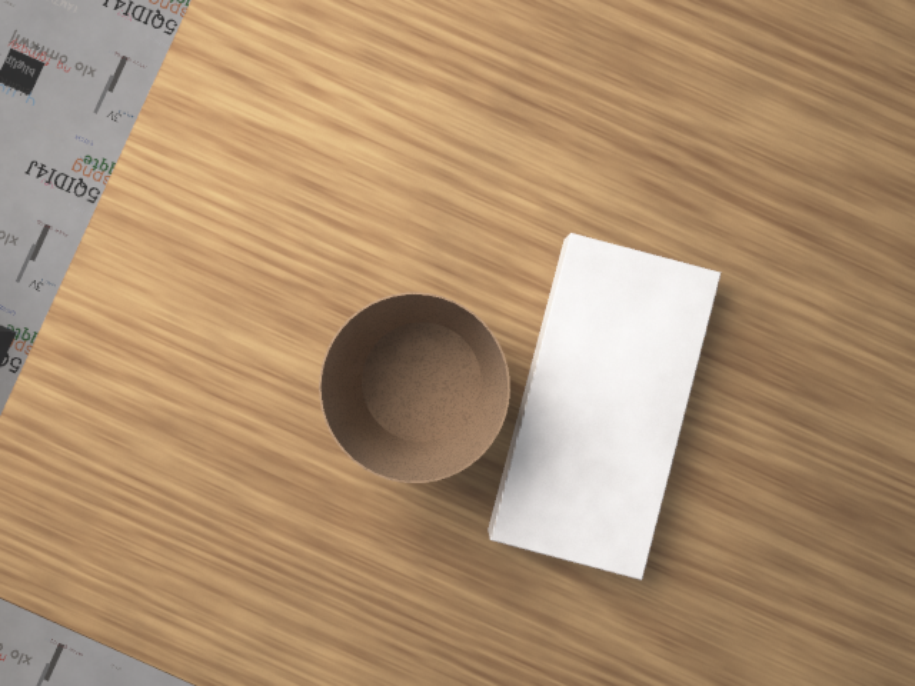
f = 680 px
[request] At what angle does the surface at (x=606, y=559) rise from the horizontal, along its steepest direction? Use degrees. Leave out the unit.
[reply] 0
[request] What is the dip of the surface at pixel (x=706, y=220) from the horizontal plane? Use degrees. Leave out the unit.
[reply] 0
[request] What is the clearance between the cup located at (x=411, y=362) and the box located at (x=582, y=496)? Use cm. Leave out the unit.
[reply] 2
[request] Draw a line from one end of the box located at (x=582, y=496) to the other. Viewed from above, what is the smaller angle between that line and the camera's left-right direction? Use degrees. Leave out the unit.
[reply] 75
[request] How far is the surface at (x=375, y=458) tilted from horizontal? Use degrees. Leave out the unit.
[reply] 85
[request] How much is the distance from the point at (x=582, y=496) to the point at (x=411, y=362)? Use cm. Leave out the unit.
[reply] 13
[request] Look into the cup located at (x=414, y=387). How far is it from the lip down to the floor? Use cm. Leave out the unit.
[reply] 8
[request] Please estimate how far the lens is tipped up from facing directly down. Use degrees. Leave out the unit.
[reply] 1
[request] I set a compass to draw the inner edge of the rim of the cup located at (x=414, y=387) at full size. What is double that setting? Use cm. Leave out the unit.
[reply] 10
